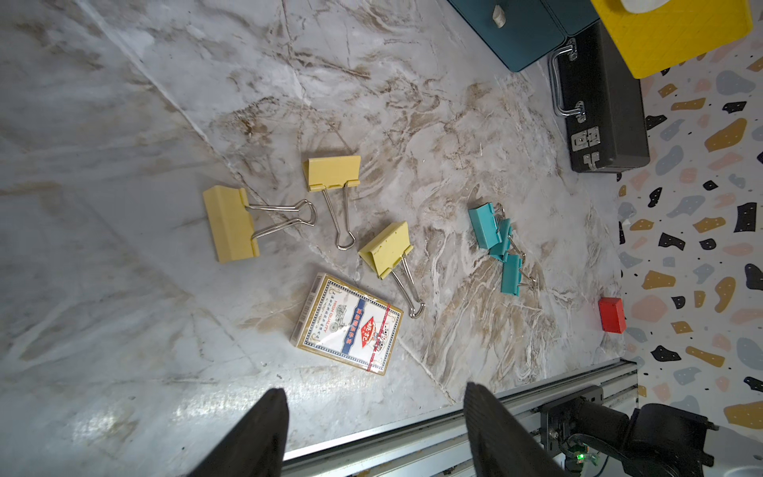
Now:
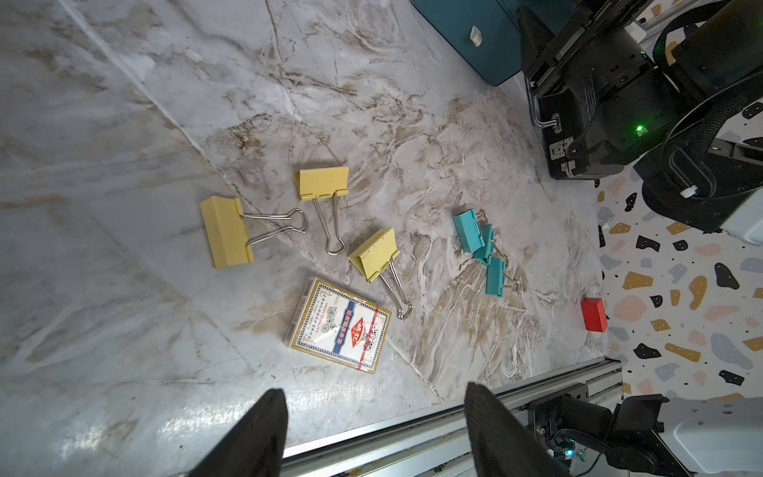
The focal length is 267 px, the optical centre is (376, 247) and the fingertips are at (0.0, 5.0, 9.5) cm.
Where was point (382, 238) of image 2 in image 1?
[394, 233]
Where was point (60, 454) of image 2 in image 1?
[58, 456]
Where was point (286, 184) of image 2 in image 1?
[294, 173]
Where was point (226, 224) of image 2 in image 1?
[231, 216]
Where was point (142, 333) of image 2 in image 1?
[142, 330]
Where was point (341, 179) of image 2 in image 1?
[352, 169]
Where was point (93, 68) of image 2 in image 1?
[88, 44]
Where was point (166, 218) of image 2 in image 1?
[167, 208]
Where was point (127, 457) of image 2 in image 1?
[127, 459]
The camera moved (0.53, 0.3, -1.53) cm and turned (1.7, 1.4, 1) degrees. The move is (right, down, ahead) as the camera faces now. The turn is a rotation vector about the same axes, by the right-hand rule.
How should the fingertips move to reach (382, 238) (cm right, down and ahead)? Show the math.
Same point in image 1: (394, 233)
Lens distortion: small
Without the rotation = (394, 233) rotated by (-1.7, -1.4, -1) degrees = (387, 241)
Parallax in x = 387 - 382 = 5 px, too small to triangulate
Depth by eye ≈ 27.5 cm
Right of the camera = (x - centre x) × depth / focal length = (382 - 376) × 27.5 / 267 = 0.6 cm
Down from the camera = (y - centre y) × depth / focal length = (238 - 247) × 27.5 / 267 = -0.9 cm
From the fingertips = (right, down, depth) - fingertips = (0.6, -0.9, 27.5) - (0.0, 5.0, 9.5) = (0.6, -5.9, 18.0) cm
If I closed now, would that point be between the fingertips? no
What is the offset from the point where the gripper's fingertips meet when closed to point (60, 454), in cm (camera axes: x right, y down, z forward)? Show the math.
Same point in image 1: (58, 456)
Lens distortion: small
Without the rotation = (58, 456) rotated by (-1.7, -1.4, -1) degrees = (37, 482)
Parallax in y = 482 - 454 = 28 px
Pixels from centre = 482 - 247 = 235 px
Depth = (focal length × move down - pixels from centre × move ahead) / parallax = (267 × 0.3 - 235 × (-1.53)) / 28 = (80.1 - (-359.55)) / 28 = 439.65 / 28 = 15.7 cm
Right of the camera ≈ -18.7 cm
Down from the camera ≈ 11.4 cm
From the fingertips = (right, down, depth) - fingertips = (-18.7, 11.4, 15.7) - (0.0, 5.0, 9.5) = (-18.7, 6.4, 6.2) cm
If I closed now, would that point be between the fingertips? no
